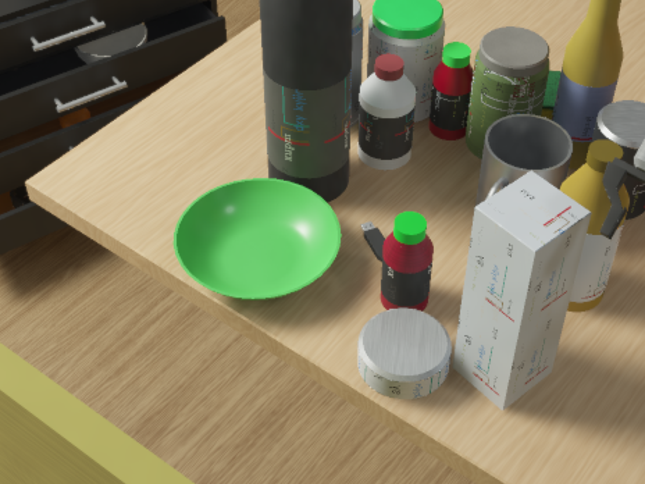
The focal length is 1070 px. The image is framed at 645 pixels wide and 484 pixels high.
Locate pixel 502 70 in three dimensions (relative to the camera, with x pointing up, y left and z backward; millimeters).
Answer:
(176, -185, -1094)

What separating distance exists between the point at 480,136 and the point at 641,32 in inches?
13.52

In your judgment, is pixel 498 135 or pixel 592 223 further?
pixel 498 135

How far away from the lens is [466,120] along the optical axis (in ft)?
3.947

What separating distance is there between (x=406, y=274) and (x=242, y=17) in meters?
1.983

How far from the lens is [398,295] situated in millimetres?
1018

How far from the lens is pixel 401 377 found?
0.947 m

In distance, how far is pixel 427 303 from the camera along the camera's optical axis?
3.440ft

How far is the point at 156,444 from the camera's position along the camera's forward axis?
1.946 metres

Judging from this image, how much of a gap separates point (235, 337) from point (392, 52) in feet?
3.476

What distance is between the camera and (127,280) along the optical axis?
2216mm

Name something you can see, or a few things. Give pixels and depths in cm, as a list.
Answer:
- plug (374,239): 109.8 cm
- bowl (257,238): 110.5 cm
- jar (506,81): 110.0 cm
- bottle (591,64): 108.2 cm

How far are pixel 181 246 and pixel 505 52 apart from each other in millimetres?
387

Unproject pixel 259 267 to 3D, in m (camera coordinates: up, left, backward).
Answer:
(-0.026, 0.063, -1.077)

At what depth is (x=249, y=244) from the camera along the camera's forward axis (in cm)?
110.0

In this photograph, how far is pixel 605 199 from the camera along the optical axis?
3.093 ft
